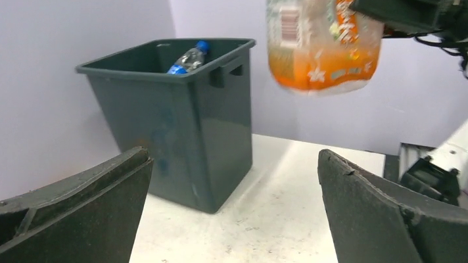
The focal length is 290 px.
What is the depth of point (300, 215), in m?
0.619
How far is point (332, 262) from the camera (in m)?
0.513
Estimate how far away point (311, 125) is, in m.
0.904
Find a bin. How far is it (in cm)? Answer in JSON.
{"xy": [181, 114], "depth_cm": 51.1}
